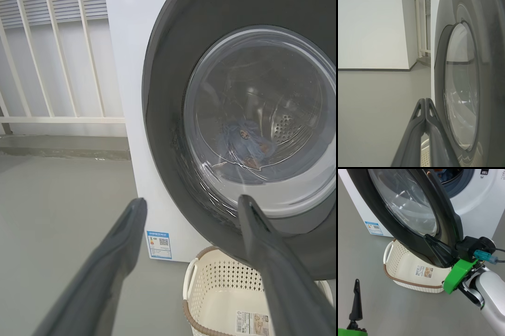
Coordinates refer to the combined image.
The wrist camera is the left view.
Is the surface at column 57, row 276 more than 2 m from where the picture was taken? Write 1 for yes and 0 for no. 0
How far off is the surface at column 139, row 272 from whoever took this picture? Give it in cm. The surface at column 139, row 272 sits about 67.4 cm away.
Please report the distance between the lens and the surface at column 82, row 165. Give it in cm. About 141.0 cm.
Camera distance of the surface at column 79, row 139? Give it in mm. I'd say 1560 mm.
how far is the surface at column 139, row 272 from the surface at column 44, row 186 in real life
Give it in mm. It's about 802 mm.
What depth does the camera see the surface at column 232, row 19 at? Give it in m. About 0.342 m.
